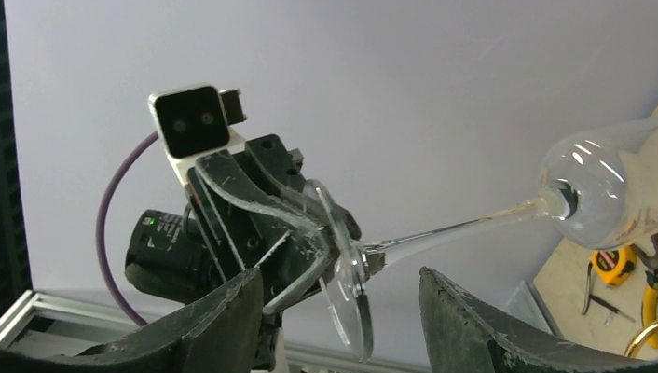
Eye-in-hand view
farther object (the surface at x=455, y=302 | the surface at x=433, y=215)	the surface at x=433, y=215
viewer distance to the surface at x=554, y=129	60.5 centimeters
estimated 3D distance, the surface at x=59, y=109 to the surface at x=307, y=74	38.5 centimeters
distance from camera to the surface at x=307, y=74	59.0 centimeters
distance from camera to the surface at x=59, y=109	63.3 centimeters
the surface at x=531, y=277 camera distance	74.7 centimeters
